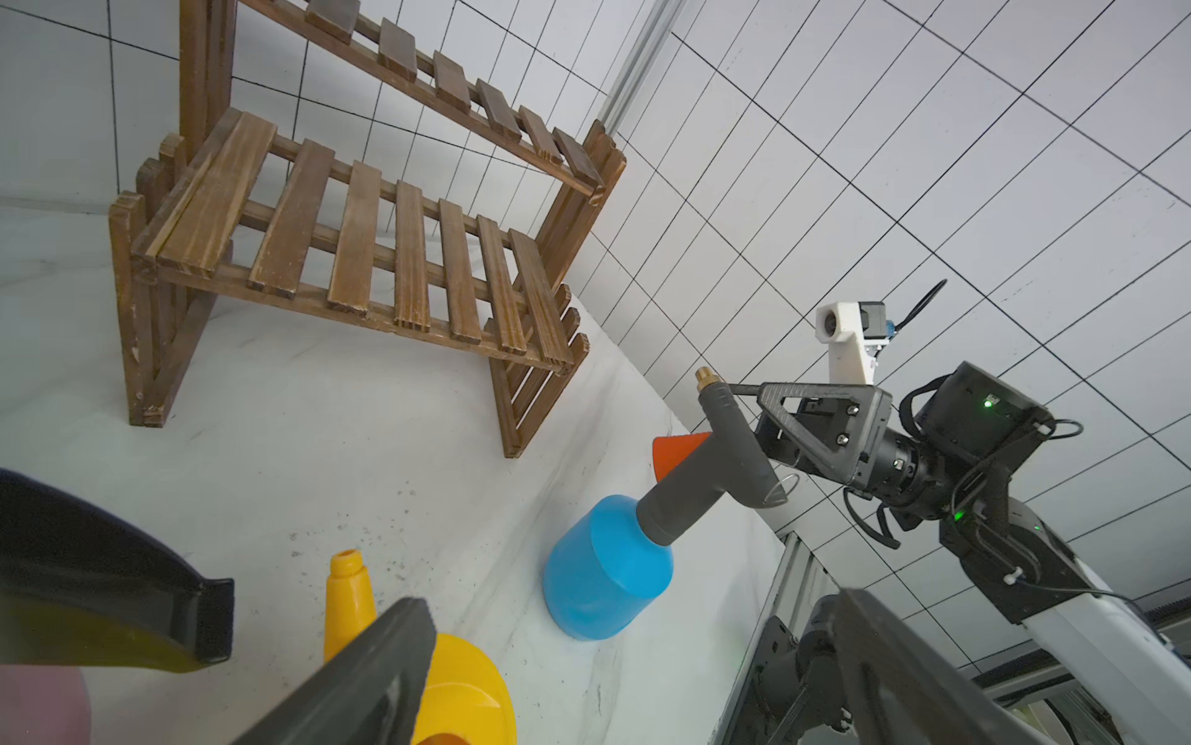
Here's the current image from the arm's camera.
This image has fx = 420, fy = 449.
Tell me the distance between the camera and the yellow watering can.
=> 8 inches
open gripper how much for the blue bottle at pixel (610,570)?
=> 4 inches
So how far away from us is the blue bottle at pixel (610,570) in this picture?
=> 13 inches
